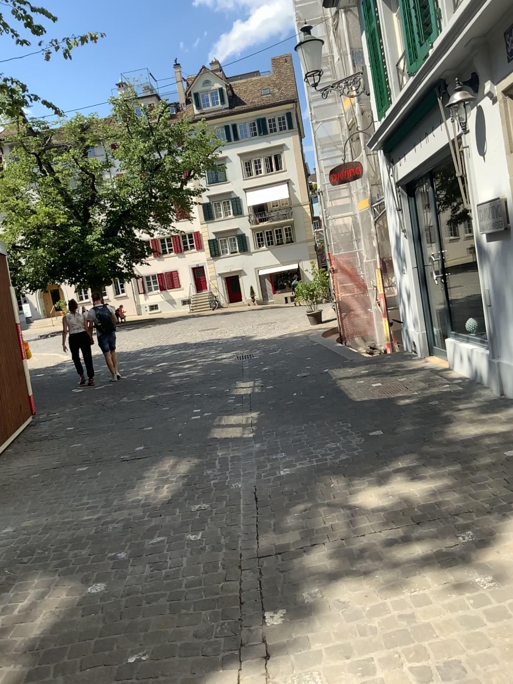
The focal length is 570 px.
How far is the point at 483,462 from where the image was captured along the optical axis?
12.0 ft

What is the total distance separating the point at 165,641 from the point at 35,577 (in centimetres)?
112

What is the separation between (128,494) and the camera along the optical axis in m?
4.26

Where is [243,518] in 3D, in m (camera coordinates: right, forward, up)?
(-0.09, 3.58, -1.12)

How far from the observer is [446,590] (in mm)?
2385

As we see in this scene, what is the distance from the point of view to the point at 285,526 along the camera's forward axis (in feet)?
11.0

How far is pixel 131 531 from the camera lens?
3600mm

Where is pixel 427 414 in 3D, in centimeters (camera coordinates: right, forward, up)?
(149, 500, -65)

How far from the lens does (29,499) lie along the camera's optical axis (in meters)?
4.41

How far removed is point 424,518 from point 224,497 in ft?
4.78

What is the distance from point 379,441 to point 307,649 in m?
2.51

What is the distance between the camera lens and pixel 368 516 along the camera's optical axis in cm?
325

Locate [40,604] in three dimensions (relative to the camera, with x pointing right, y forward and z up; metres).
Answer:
(-1.09, 2.87, -1.33)

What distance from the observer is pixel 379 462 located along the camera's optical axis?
13.4 feet

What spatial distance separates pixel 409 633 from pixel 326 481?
1767mm

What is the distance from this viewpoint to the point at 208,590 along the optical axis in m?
2.77
